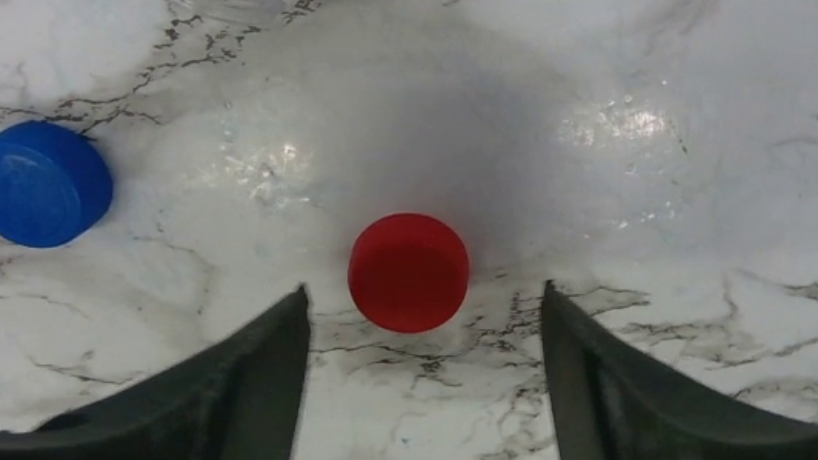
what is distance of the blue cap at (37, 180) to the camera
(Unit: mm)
I'd say 142 mm.
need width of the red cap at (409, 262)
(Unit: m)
About 0.030 m, judging by the image.
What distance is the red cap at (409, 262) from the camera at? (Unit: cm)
The camera is 15.3 cm from the red cap at (409, 262).
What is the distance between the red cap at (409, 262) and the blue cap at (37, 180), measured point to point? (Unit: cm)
It's about 9.1 cm.
